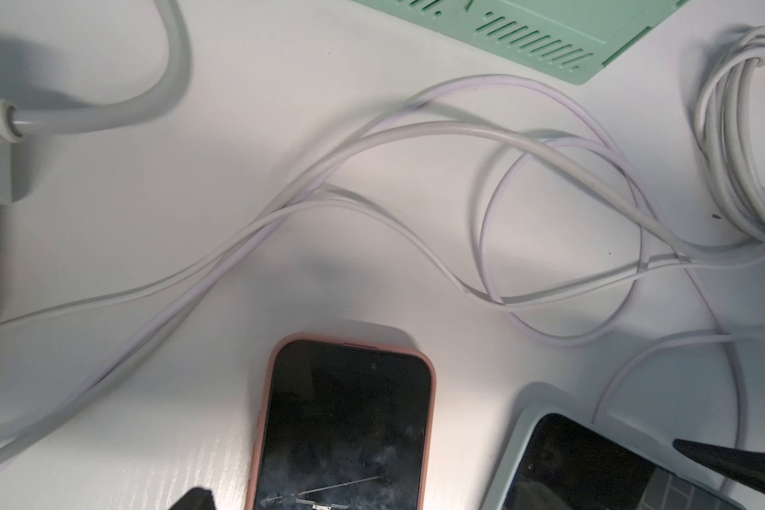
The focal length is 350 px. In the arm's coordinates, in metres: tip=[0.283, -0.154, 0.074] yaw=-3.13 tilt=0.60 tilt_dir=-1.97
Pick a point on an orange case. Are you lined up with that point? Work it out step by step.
Orange case: at (301, 336)
Where the gripper would land if it went straight down: (335, 426)
Offset right in the picture ≈ -0.014 m
Offset up in the picture ≈ 0.034 m
Picture right, in the arm's axes = (cos(yaw), sin(yaw)) = (cos(-3.13), sin(-3.13)) = (-1.000, -0.012)
Picture up, in the arm's axes = (-sin(yaw), cos(yaw)) = (0.012, -1.000)
Move = offset right * picture right + offset up * picture up = -0.014 * (-1.000, -0.012) + 0.034 * (0.012, -1.000) = (0.014, -0.034) m
Goal = tip + move = (0.283, -0.154) + (0.014, -0.034) = (0.297, -0.188) m
Distance to move = sqrt(0.014^2 + (-0.034)^2) = 0.037 m
Lined up (within 0.02 m)? 0.037 >= 0.02, so no
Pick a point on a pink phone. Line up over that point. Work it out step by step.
Pink phone: at (333, 508)
Where the gripper would land if it went straight down: (335, 426)
Offset right in the picture ≈ 0.000 m
Offset up in the picture ≈ -0.030 m
Picture right, in the arm's axes = (cos(yaw), sin(yaw)) = (cos(-3.13), sin(-3.13)) = (-1.000, -0.012)
Picture up, in the arm's axes = (-sin(yaw), cos(yaw)) = (0.012, -1.000)
Move = offset right * picture right + offset up * picture up = 0.000 * (-1.000, -0.012) + (-0.030) * (0.012, -1.000) = (0.000, 0.030) m
Goal = tip + move = (0.283, -0.154) + (0.000, 0.030) = (0.283, -0.124) m
Distance to move = sqrt(0.000^2 + 0.030^2) = 0.030 m
Lined up before the move (within 0.02 m)? 0.030 >= 0.02, so no
